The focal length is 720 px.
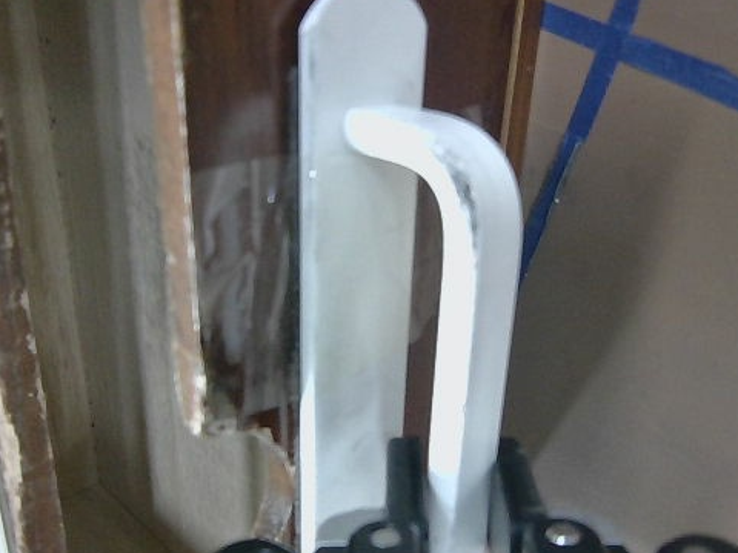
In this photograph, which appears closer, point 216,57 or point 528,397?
point 216,57

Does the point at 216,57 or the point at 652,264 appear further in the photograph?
the point at 652,264

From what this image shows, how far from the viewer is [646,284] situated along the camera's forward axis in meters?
0.27

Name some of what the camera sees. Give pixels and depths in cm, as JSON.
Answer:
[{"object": "white handle", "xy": [478, 304], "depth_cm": 11.9}]

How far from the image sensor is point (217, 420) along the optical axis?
0.13 m

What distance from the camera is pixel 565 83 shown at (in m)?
0.27

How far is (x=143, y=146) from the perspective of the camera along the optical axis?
30.2cm

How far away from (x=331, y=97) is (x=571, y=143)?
0.18 metres

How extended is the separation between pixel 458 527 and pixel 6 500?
0.12m

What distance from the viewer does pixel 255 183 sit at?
12.1 cm

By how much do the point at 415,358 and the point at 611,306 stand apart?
0.15 metres

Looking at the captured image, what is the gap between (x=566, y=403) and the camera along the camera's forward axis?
1.000 feet

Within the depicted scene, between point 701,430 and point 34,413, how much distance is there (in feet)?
0.73

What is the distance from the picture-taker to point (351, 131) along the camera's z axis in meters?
0.12

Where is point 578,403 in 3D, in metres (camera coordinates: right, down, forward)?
(0.089, 0.054, 0.300)

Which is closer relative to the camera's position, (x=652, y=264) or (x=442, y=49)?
(x=442, y=49)

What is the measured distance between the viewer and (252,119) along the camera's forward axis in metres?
0.12

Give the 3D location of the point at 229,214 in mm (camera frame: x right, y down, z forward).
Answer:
(-23, -10, 120)
